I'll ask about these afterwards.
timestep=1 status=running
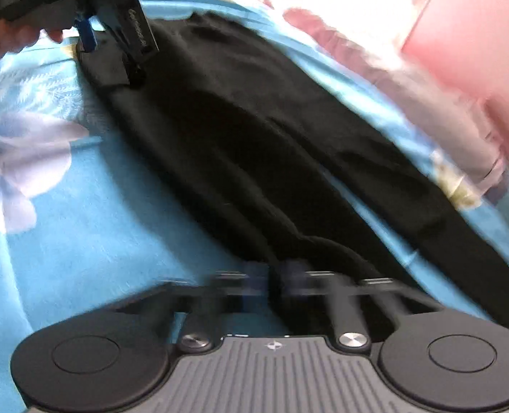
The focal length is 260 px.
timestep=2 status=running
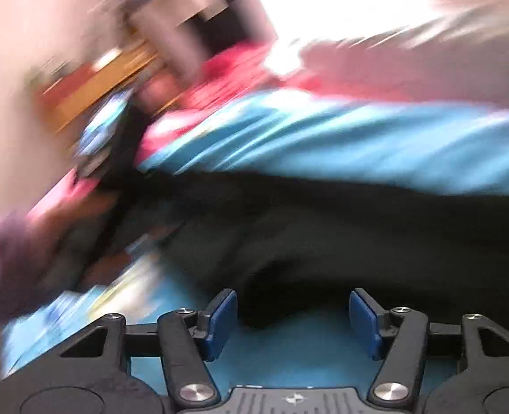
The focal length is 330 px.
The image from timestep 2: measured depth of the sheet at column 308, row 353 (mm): 200
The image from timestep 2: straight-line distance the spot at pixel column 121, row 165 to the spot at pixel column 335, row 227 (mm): 181
